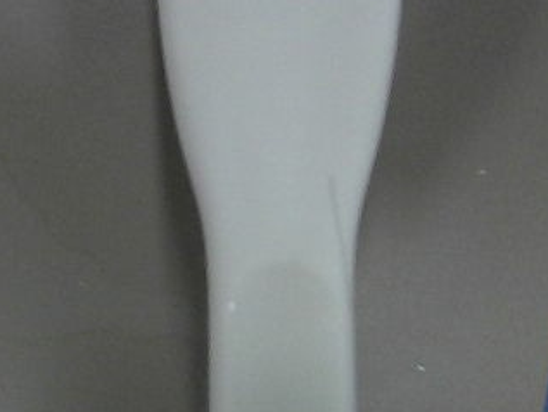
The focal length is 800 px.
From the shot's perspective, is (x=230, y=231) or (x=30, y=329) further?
(x=30, y=329)

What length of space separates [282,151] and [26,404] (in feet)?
0.38

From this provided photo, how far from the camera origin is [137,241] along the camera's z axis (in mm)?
208

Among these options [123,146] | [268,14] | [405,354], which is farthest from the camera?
[405,354]

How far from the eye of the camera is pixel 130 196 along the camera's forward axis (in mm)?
204

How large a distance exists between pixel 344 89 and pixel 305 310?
0.04m

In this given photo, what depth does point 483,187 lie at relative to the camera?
0.21 metres

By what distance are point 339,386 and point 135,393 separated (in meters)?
0.08

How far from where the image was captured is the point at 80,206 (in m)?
0.20

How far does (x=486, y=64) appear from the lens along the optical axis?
201mm

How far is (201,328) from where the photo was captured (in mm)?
216

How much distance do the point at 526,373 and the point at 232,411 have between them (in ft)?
0.34

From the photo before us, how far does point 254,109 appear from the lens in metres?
0.15

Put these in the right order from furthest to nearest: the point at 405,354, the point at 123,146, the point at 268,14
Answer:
the point at 405,354 → the point at 123,146 → the point at 268,14

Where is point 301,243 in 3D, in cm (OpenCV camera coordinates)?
(0.5, 0.7, 15.7)

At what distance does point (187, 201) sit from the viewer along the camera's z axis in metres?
0.21

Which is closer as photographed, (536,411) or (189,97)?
(189,97)

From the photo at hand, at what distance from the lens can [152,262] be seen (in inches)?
8.26

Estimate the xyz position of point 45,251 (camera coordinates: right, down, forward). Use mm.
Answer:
(-60, 12, 207)

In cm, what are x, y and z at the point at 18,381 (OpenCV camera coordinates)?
(-7.0, 4.8, 21.7)

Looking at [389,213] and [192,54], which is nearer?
[192,54]

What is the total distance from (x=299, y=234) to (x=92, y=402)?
98 mm

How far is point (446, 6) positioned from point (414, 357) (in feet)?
0.31
